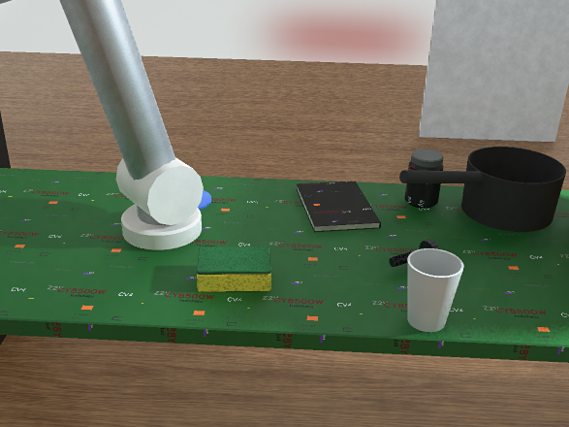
Tell me: the sponge at pixel (234, 269) or the jar at pixel (424, 191), which is nearer the camera?
=> the sponge
Out of the point at (507, 215) and the point at (93, 73), which one is the farther away?
=> the point at (507, 215)
Under 0.64m from the camera, the cup at pixel (431, 289)?
=> no
From where this photo was taken, how far away is the point at (23, 187)?
=> 1.300m
The point at (313, 221) nearer to the lens than the point at (417, 296)?
=> no
Give me the range from the camera to the point at (53, 212).
=> 1.214m
Please tell me the depth of the point at (430, 201) as seen from the camera.
=> 1.255m
